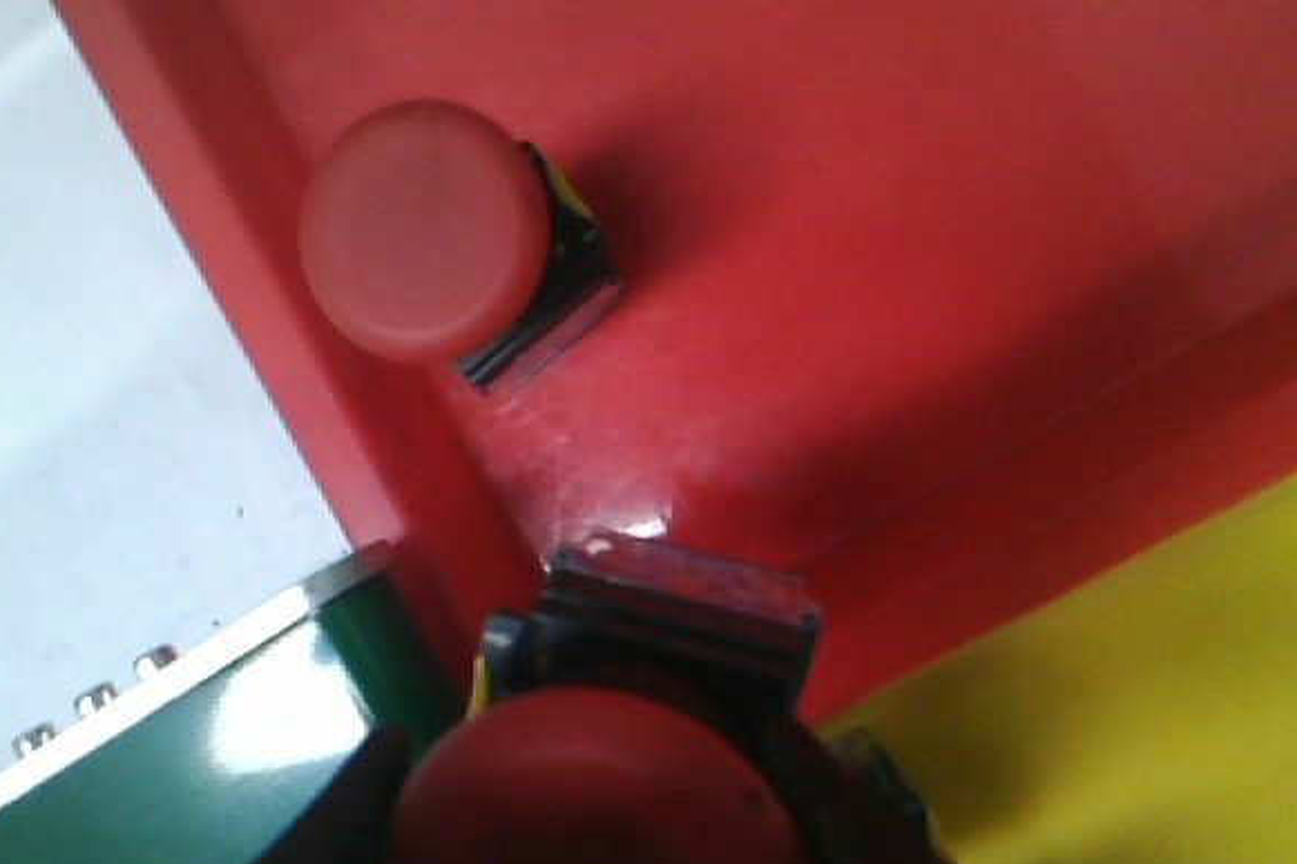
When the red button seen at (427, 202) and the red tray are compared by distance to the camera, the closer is the red button.
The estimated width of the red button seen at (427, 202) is 39 millimeters.
